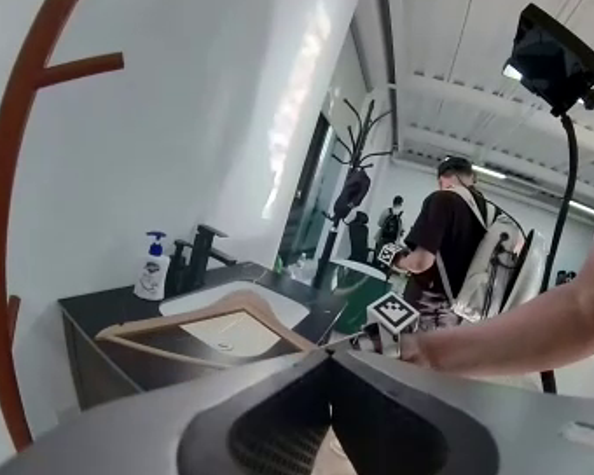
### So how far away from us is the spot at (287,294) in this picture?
roughly 95 centimetres

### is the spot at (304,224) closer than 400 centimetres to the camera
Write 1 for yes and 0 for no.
1

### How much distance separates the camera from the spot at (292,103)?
roughly 107 centimetres

